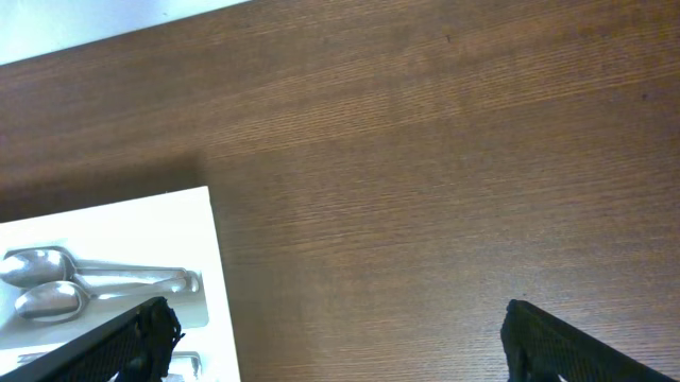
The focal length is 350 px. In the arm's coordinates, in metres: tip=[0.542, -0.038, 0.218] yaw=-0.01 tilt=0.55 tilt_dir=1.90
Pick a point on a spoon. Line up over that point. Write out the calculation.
Spoon: pixel (34, 266)
Where the gripper would land: (387, 250)
Gap right in the picture ≈ -0.345 m
Gap up in the picture ≈ -0.021 m
Picture right, in the arm's axes = (cos(yaw), sin(yaw)) = (cos(-0.01), sin(-0.01)) = (1.000, -0.010)
Picture up, in the arm's axes = (-sin(yaw), cos(yaw)) = (0.010, 1.000)
Move = gap right × picture right + gap up × picture up = -0.345 × (1.000, -0.010) + (-0.021) × (0.010, 1.000) = (-0.345, -0.018) m
Goal = tip + move = (0.542, -0.038) + (-0.345, -0.018) = (0.197, -0.056) m
Length of the move = √((-0.345)² + (-0.018)²) = 0.345 m
Lined up already (within 0.02 m)? 0.345 ≥ 0.02, so no
